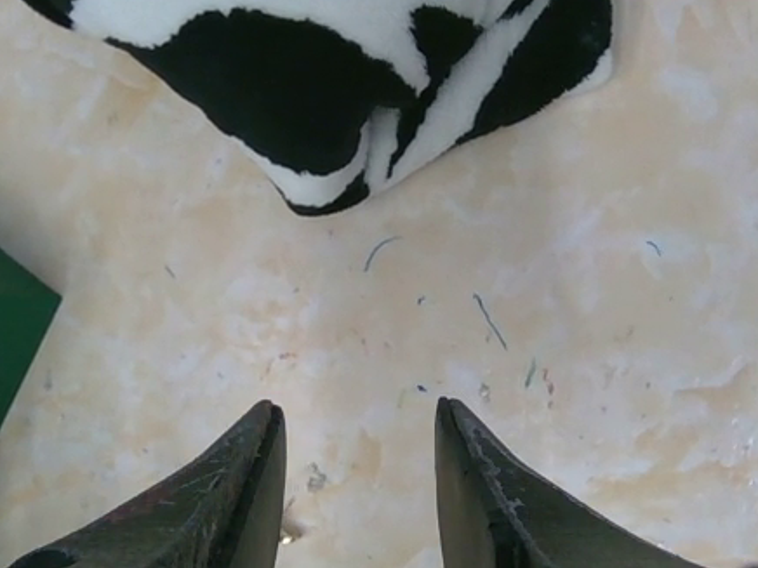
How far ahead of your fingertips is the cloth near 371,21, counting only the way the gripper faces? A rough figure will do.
0.14 metres
